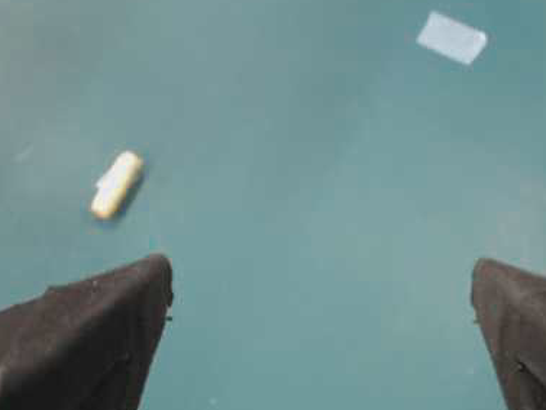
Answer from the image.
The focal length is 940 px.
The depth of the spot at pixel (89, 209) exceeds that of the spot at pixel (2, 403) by 25.1 cm.
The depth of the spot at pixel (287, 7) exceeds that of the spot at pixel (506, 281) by 25.6 cm.
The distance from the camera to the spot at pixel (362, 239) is 36.3 cm.
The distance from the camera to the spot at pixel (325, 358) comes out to 34.4 cm.
